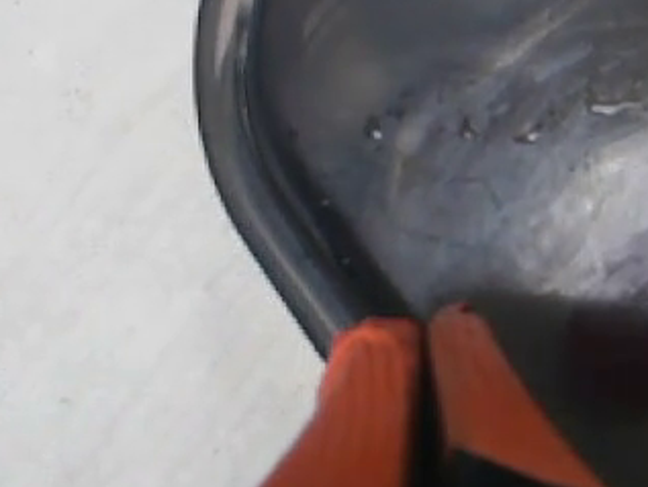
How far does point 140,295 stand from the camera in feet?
0.700

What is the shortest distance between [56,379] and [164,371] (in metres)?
0.022

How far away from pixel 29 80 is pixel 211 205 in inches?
2.14

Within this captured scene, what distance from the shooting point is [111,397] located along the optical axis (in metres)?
0.209

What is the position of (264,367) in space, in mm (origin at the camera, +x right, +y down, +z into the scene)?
(-11, 24, 204)

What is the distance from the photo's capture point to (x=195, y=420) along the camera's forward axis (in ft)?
0.670

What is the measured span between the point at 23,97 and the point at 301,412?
96 mm

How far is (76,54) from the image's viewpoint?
0.757ft

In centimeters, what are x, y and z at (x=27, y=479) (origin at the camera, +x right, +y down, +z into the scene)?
(-5.7, 4.5, 20.9)

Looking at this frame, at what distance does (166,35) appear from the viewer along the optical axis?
227 millimetres

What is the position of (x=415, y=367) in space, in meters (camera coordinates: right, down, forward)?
(0.009, 0.012, 0.103)

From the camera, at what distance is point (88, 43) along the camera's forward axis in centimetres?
23.1

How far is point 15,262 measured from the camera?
0.221 m

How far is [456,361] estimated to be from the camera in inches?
4.04

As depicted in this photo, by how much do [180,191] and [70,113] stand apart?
0.033 m

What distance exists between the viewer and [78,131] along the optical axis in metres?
0.226

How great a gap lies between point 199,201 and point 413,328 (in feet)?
0.363

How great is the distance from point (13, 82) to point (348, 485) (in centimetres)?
17.5
